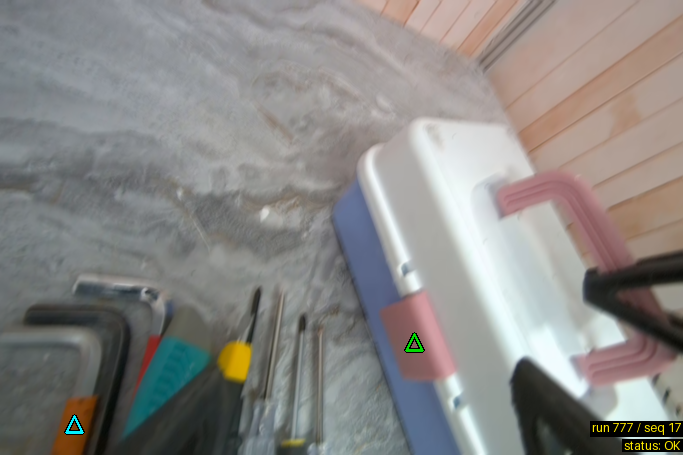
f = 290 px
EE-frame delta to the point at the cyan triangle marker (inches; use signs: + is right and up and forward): -5.5, -2.4, 0.9
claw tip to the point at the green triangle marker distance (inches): 4.2
